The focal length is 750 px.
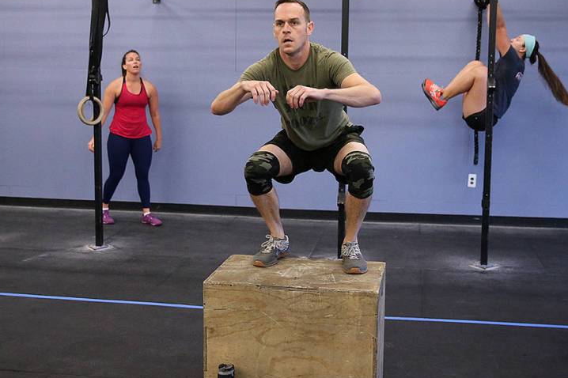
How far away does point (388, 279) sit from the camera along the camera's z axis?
4356 mm

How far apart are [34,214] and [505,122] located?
394 centimetres

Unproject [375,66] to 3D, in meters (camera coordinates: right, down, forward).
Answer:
(0.74, -0.99, 6.03)

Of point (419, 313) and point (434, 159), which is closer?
point (419, 313)

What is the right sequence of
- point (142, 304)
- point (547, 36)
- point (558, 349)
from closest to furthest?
1. point (558, 349)
2. point (142, 304)
3. point (547, 36)

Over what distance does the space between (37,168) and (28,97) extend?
622mm

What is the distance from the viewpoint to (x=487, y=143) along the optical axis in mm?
4563

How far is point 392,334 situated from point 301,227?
2586 mm

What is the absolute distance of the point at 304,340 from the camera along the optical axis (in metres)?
2.48

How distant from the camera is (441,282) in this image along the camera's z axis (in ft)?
14.1

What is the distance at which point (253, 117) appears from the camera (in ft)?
20.4

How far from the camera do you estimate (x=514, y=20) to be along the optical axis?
19.1ft

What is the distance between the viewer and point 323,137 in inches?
122

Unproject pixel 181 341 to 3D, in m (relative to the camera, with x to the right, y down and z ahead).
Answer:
(-0.45, 0.67, 3.26)

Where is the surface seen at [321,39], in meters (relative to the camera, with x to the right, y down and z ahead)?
(0.31, -1.22, 6.07)

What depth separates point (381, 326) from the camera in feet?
8.59

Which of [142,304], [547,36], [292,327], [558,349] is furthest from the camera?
[547,36]

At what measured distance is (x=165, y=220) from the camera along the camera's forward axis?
6114mm

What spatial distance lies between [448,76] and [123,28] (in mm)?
2733

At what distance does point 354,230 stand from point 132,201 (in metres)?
3.87

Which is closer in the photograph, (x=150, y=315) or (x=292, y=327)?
(x=292, y=327)

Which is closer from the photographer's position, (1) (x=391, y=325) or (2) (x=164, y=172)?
(1) (x=391, y=325)

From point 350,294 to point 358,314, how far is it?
0.23 feet
